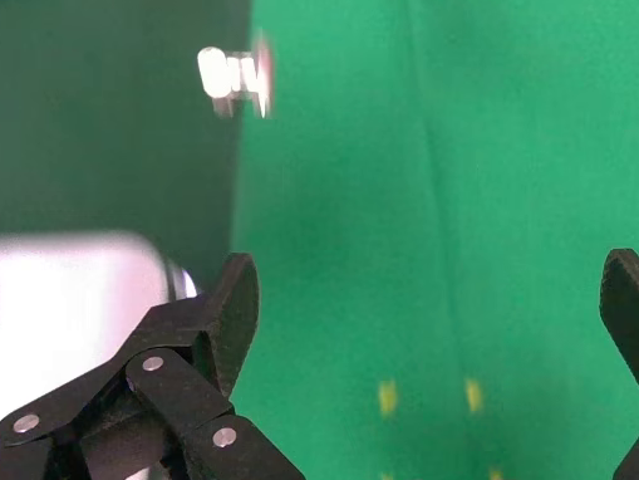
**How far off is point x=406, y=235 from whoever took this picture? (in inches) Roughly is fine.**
17 in

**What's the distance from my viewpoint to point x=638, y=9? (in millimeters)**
479 mm

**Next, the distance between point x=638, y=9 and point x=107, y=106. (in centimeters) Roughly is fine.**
52 cm

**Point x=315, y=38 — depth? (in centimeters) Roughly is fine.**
53 cm

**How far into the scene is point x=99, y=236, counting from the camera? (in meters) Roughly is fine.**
0.50 m

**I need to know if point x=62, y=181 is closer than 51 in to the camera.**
yes

